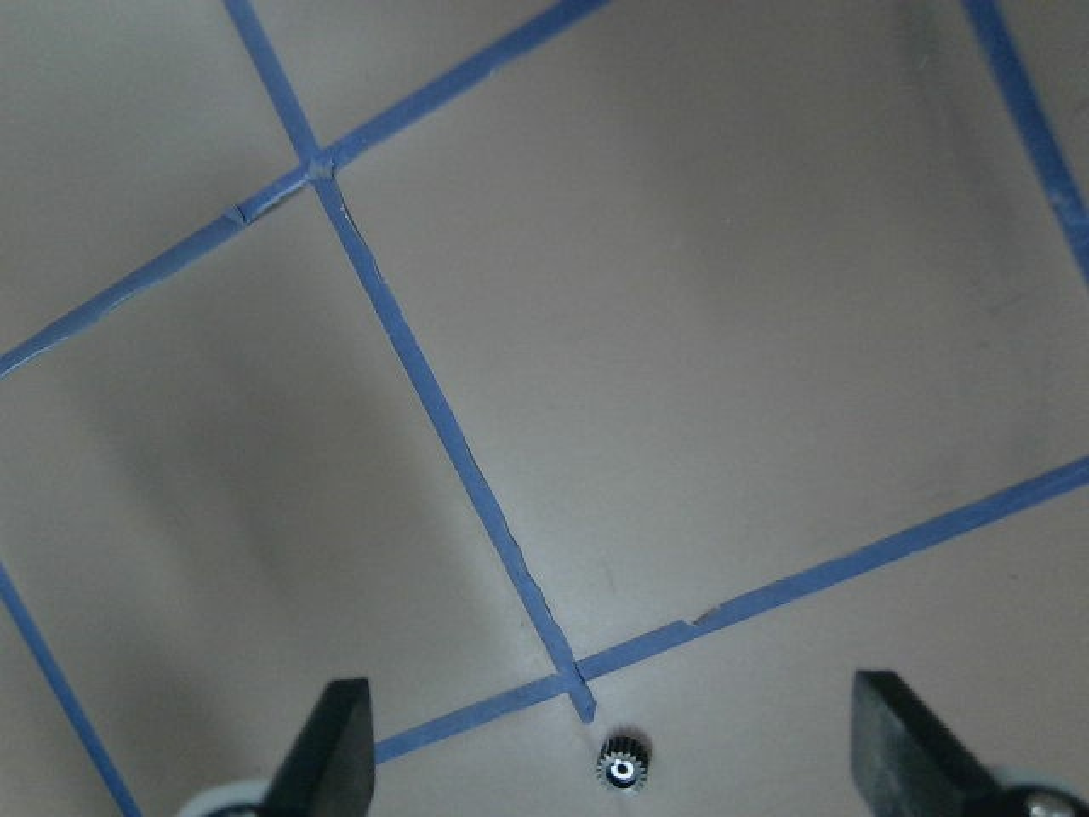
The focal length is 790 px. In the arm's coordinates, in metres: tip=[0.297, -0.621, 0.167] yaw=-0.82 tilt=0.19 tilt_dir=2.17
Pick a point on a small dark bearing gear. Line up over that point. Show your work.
Small dark bearing gear: pixel (621, 758)
Where the gripper would land: (655, 515)
Offset right in the picture ≈ -0.016 m
Offset up in the picture ≈ -0.107 m
Picture right, in the arm's axes = (cos(yaw), sin(yaw)) = (cos(-0.82), sin(-0.82)) = (0.682, -0.731)
Picture up, in the arm's axes = (-sin(yaw), cos(yaw)) = (0.731, 0.682)
Move = offset right * picture right + offset up * picture up = -0.016 * (0.682, -0.731) + (-0.107) * (0.731, 0.682) = (-0.089, -0.061) m
Target = tip + move = (0.297, -0.621) + (-0.089, -0.061) = (0.208, -0.682) m
Length of the move = sqrt((-0.089)^2 + (-0.061)^2) = 0.108 m
Already lined up (within 0.02 m)? 0.108 >= 0.02, so no
